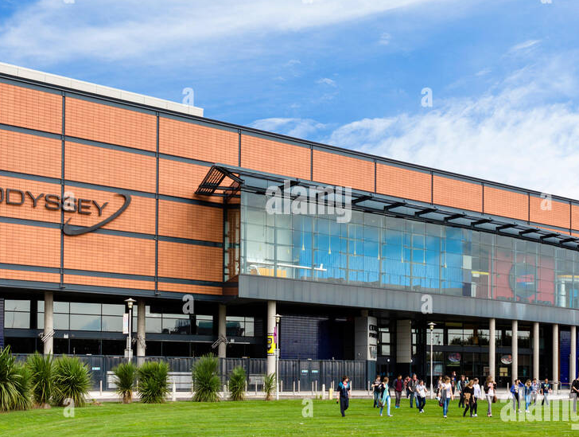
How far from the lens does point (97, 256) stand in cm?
4897

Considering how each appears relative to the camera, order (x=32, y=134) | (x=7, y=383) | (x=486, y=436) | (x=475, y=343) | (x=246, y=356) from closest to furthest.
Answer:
(x=486, y=436), (x=7, y=383), (x=32, y=134), (x=246, y=356), (x=475, y=343)

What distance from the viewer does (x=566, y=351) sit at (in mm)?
75261

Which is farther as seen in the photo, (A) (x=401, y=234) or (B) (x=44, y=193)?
(A) (x=401, y=234)

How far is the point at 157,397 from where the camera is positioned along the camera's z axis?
34770 millimetres

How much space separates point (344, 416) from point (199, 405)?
7.41 meters

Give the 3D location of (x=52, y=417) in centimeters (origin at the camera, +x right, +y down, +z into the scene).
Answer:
(-779, 656, 2627)

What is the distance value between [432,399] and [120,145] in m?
25.0

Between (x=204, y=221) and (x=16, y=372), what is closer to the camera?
(x=16, y=372)

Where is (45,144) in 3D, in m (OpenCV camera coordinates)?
(-14.52, -4.40, 47.97)

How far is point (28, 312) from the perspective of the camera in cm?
5037

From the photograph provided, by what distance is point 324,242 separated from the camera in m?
53.5

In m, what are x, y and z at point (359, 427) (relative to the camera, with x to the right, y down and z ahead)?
(2.15, 6.37, 24.03)

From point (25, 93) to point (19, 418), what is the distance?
1058 inches

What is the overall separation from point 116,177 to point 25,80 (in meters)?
7.77

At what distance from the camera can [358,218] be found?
55856 millimetres

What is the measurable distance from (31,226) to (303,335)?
890 inches

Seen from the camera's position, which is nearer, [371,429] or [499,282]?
[371,429]

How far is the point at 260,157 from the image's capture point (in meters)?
57.4

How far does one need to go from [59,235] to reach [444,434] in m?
32.0

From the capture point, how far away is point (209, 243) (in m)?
53.2

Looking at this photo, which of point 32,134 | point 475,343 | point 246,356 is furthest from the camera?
point 475,343

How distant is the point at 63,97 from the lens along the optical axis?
161 feet
